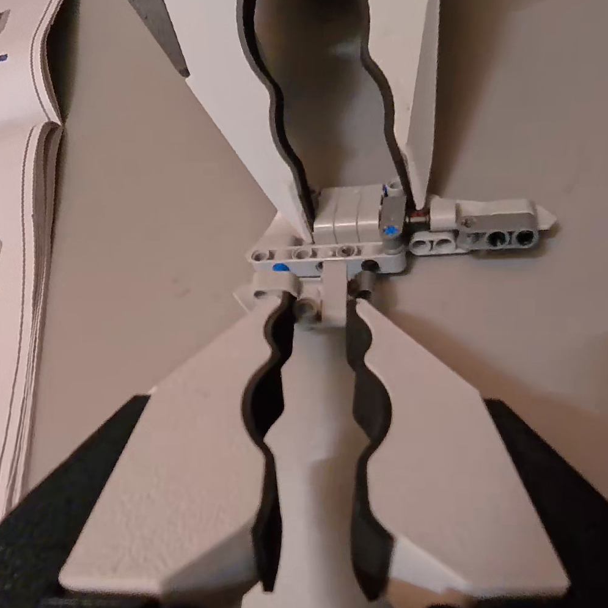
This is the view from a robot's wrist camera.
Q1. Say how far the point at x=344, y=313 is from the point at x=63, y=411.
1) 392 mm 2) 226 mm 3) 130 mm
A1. 3) 130 mm

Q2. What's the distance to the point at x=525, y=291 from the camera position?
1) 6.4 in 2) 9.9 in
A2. 1) 6.4 in

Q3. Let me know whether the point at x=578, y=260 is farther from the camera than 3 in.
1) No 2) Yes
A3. 2) Yes

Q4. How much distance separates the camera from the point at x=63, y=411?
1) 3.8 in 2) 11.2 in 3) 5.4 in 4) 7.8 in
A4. 4) 7.8 in

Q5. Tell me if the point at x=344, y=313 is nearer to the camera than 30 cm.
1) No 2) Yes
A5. 2) Yes

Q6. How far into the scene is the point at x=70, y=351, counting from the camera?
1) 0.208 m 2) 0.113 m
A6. 1) 0.208 m

